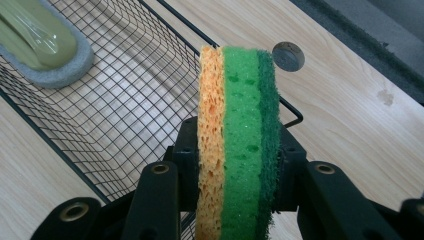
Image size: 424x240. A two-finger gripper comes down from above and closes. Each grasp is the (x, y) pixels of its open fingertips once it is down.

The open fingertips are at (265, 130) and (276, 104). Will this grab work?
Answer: Yes

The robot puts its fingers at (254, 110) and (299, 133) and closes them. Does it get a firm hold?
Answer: Yes

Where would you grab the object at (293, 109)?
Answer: [[269, 133], [285, 108]]

